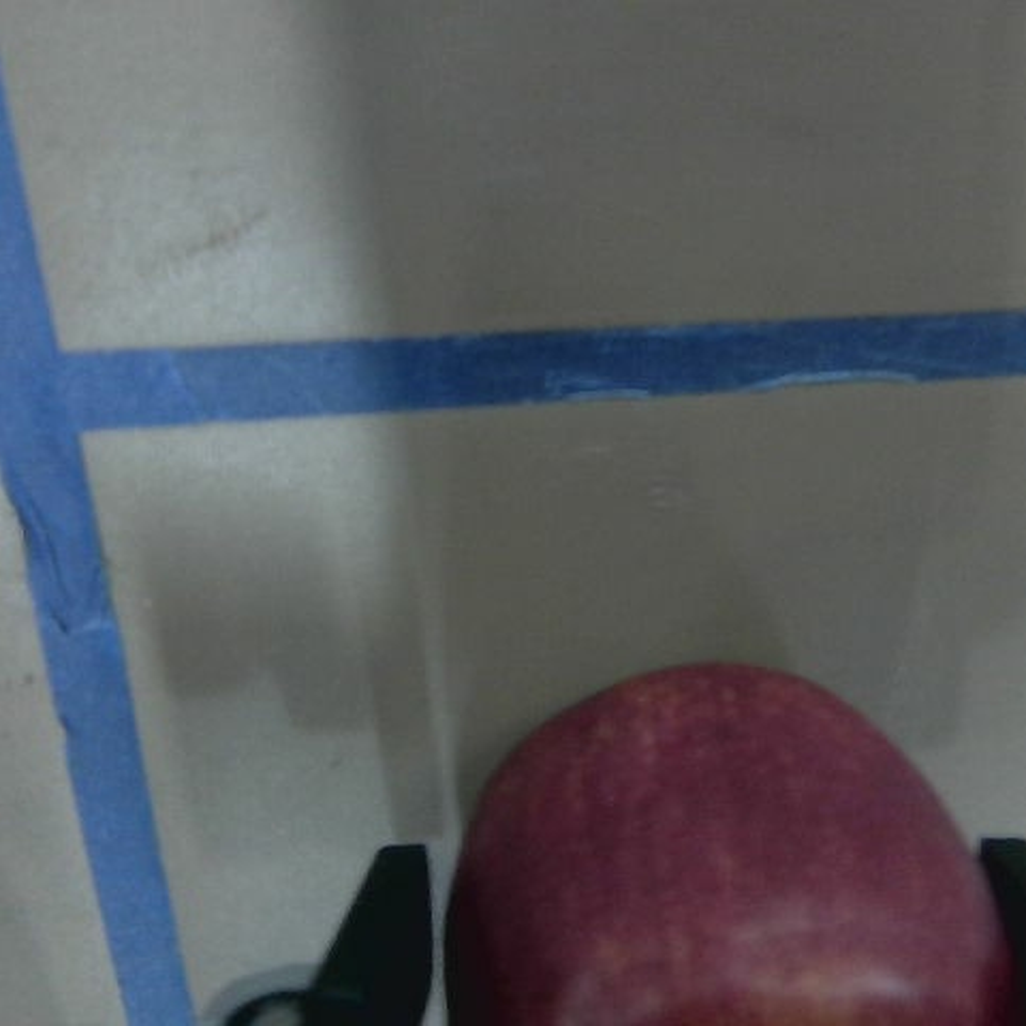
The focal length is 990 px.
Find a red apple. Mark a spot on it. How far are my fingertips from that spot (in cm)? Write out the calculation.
Where the fingertips would meet: pixel (696, 872), depth ≈ 16.0 cm
Red apple: pixel (706, 849), depth ≈ 12.5 cm
Forward = object depth - fingertip depth = 12.5 - 16.0 = -3.5 cm
Right of the fingertips ≈ -0.1 cm
Down from the fingertips ≈ -1.6 cm
Total distance = sqrt(forward^2 + right^2 + down^2) = sqrt((-3.5)^2 + (-0.1)^2 + (-1.6)^2) = 3.8 cm
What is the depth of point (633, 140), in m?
0.13
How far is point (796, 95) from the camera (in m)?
0.13
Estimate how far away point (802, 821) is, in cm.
12.9
